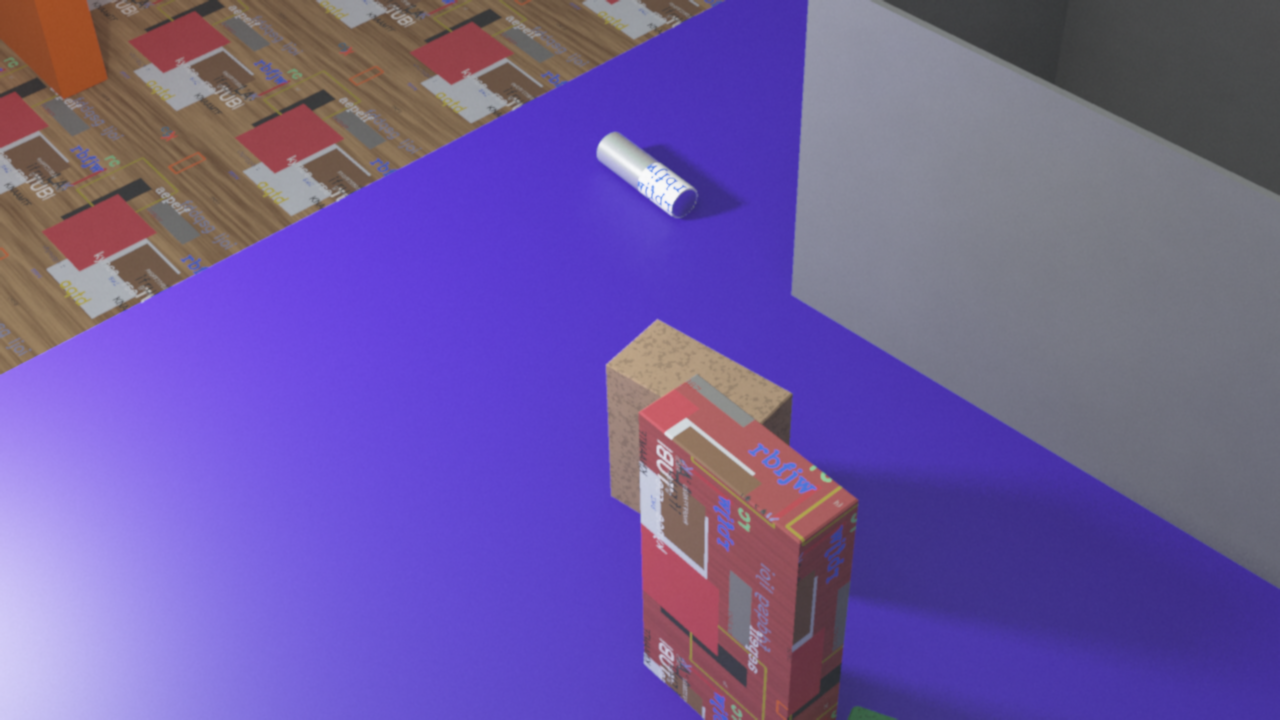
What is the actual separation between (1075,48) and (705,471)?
541 millimetres

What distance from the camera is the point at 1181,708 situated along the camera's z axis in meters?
0.900

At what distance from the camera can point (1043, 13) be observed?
115.8 centimetres

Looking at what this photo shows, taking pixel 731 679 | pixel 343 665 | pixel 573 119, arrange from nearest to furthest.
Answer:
pixel 731 679
pixel 343 665
pixel 573 119

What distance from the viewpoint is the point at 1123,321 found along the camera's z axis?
3.025ft

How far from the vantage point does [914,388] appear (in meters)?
1.046

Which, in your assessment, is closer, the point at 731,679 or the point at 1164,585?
the point at 731,679

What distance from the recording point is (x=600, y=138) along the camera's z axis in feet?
3.940

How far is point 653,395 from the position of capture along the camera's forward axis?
914 mm

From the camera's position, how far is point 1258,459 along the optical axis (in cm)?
90.9

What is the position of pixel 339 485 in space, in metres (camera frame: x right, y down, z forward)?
(-0.157, 0.066, 1.004)

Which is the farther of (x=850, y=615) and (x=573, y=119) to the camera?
(x=573, y=119)

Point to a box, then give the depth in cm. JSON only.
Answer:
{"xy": [740, 562], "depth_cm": 79.0}

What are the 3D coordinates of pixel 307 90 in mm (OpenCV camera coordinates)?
(-420, -341, 2422)

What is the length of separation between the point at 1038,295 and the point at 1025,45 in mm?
263

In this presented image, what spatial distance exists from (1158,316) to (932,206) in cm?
13.2

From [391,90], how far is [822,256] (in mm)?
1449

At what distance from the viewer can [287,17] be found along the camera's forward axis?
253.2 centimetres
